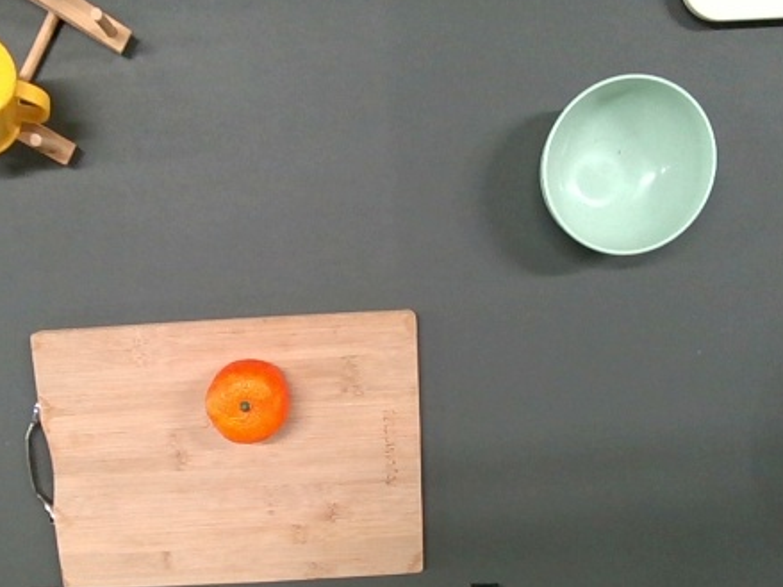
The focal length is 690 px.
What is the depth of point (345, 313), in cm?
59.8
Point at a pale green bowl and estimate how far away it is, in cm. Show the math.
Position in the image: (630, 148)
Edges: (569, 104), (689, 224)
Size in pixels = √((689 − 569)² + (224 − 104)²) = 170 px
Physical size ≈ 13.4 cm
Distance from the camera = focal length × physical size / size in pixels = 690 × 13.4 / 170 = 54.4 cm
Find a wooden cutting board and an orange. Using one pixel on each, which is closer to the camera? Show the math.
Wooden cutting board: at (161, 504), depth ≈ 62.0 cm
Orange: at (248, 396), depth ≈ 54.3 cm
Comparison: 54.3 < 62.0
Closer: orange
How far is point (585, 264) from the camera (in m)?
0.59
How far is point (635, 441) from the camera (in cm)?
61.8
